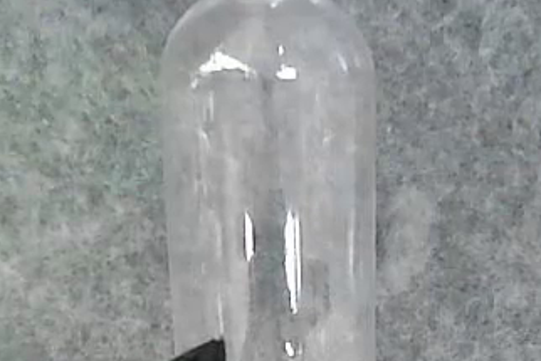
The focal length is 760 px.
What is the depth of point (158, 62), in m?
0.165
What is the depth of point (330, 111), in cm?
17.0
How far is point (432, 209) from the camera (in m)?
0.182
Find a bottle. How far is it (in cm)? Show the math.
Location: (267, 68)
Endpoints: (167, 198), (373, 198)
Apparent size = 373 - 167 = 206 px
Real size ≈ 4.8 cm
Distance = focal length * real size / apparent size = 760 * 4.8 / 206 = 17.7 cm
